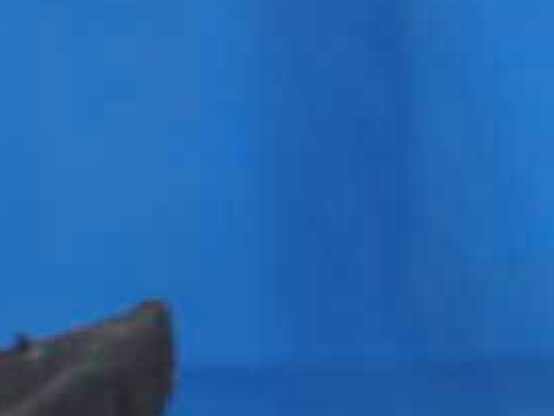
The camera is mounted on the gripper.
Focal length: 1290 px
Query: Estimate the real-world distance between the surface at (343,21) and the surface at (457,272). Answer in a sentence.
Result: The surface at (457,272) lies at a distance from the surface at (343,21) of about 5 in.
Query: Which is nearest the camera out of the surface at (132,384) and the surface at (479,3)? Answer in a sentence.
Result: Depth-wise, of the surface at (132,384) and the surface at (479,3), the nearer is the surface at (132,384).
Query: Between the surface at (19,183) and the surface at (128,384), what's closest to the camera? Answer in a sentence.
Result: For the surface at (19,183) versus the surface at (128,384), closer to the camera is the surface at (128,384).
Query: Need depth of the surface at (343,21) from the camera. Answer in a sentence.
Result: The distance between the lens and the surface at (343,21) is 20 in.
